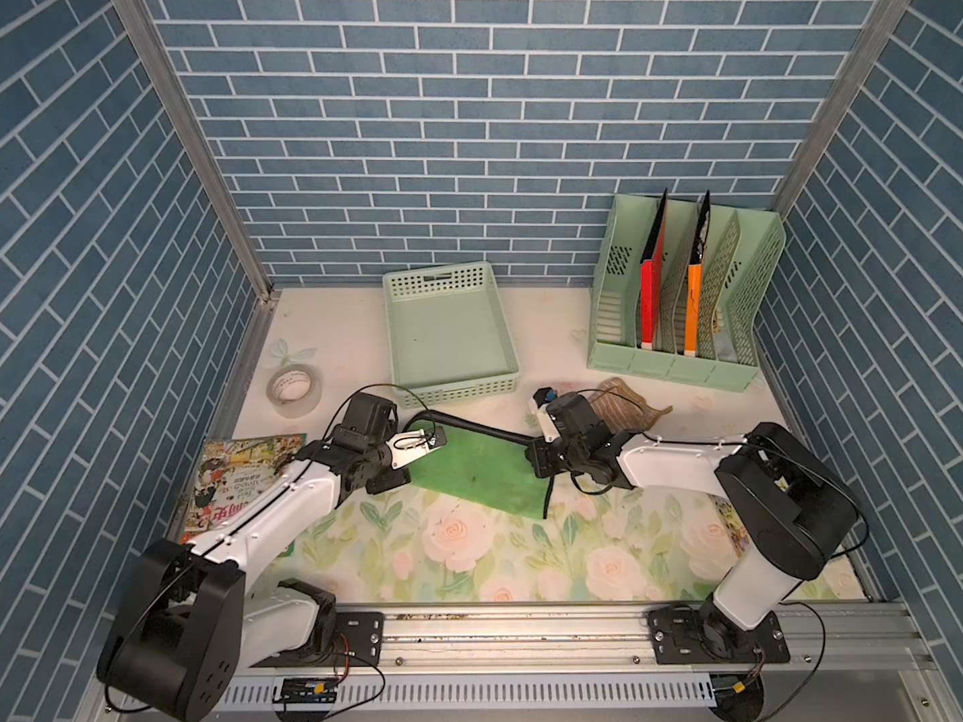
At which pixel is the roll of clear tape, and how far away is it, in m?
(295, 391), 1.030 m
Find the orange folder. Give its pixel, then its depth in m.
(696, 266), 0.849 m
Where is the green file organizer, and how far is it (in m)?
(689, 282), 0.864 m
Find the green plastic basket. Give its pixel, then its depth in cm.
(449, 340), 112.7 cm
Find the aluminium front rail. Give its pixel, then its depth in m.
(591, 665), 0.735 m
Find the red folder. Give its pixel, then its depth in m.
(649, 272), 0.880 m
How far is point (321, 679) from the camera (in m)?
0.73
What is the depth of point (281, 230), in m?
1.14
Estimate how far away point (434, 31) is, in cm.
82.2
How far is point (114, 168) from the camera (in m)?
0.76
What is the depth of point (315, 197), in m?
1.07
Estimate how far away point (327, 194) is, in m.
1.07
